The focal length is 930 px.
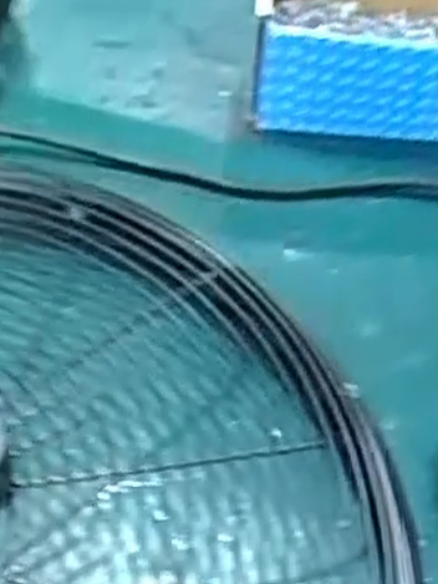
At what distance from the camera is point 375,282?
1.635 ft

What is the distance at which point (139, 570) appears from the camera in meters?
0.397

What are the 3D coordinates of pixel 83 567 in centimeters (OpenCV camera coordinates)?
(-5.9, 12.1, 39.8)

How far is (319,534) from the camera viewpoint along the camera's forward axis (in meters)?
0.410

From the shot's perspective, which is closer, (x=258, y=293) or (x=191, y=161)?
(x=258, y=293)

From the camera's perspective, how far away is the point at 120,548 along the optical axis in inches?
15.86

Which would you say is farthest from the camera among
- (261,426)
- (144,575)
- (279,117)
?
(279,117)

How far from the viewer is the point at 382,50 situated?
1.695 ft

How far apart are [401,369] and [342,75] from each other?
169 millimetres

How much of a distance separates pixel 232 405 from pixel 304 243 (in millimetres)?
112

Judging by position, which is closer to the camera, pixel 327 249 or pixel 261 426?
pixel 261 426

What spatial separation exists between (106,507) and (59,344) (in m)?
0.099

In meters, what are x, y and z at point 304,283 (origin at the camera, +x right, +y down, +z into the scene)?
(0.045, -0.004, 0.504)

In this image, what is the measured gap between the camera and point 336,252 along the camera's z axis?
1.677 ft

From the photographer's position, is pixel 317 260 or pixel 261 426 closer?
pixel 261 426

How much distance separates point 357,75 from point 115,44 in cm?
18.3

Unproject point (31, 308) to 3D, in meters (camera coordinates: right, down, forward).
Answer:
(-0.099, 0.009, 0.488)

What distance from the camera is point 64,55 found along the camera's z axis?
608 mm

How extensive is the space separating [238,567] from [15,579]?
98 millimetres

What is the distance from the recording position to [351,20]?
0.607 metres

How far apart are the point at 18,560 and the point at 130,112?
29.9 centimetres

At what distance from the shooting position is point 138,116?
58.7 cm

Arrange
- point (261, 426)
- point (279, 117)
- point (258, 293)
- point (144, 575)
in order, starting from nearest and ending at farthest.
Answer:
point (144, 575) → point (261, 426) → point (258, 293) → point (279, 117)
